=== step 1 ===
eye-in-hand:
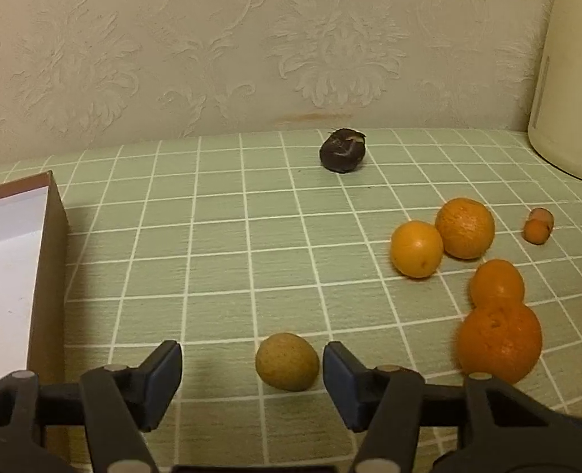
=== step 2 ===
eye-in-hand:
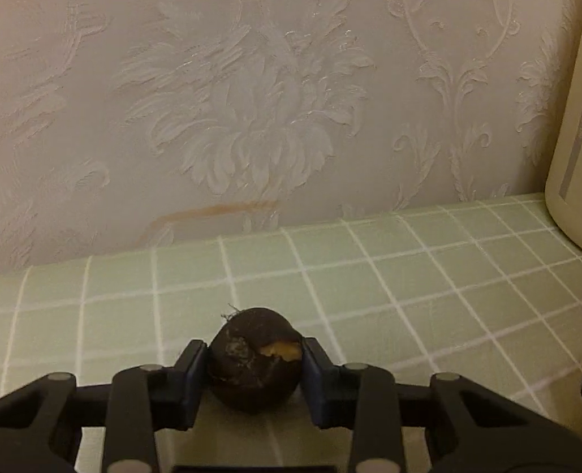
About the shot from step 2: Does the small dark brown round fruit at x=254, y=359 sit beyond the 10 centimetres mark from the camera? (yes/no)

Yes

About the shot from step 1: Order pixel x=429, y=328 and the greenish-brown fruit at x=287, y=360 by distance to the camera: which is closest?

I'd say the greenish-brown fruit at x=287, y=360.

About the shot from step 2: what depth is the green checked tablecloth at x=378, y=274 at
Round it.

Depth: 22 centimetres.

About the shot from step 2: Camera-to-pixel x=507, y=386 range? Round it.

That's 16 centimetres.

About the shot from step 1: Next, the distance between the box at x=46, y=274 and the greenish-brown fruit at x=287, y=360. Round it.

Best guess: 13 centimetres.

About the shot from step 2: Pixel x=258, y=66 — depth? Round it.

It's 21 centimetres away.

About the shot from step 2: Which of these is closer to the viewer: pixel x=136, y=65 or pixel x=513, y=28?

Closer: pixel x=136, y=65

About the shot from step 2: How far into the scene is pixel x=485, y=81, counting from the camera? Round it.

I'd estimate 26 centimetres.

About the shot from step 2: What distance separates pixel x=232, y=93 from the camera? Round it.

22 centimetres.

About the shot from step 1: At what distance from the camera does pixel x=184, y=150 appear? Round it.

About 36 centimetres from the camera.

